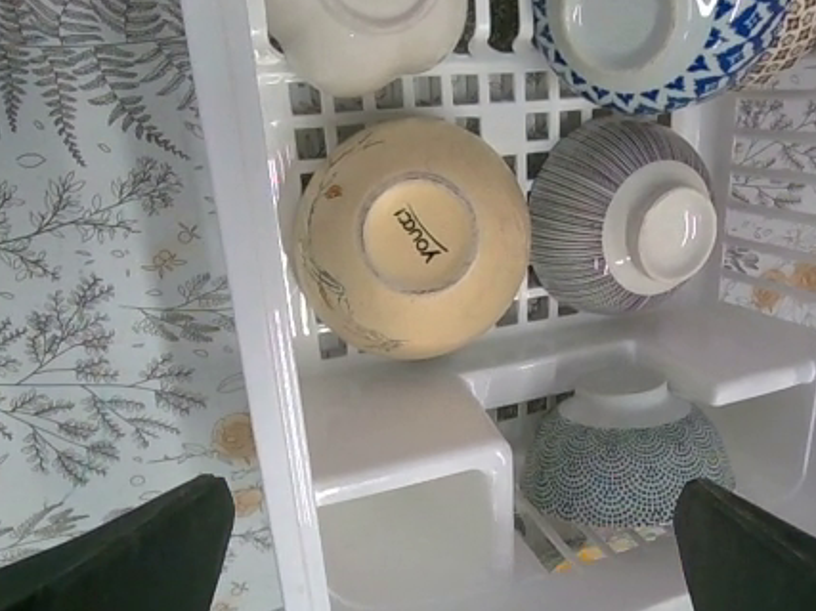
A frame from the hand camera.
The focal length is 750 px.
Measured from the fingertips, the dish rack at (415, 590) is 0.211m away.
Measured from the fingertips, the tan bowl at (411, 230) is 0.175m away.
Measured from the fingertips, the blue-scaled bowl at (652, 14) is 0.233m away.
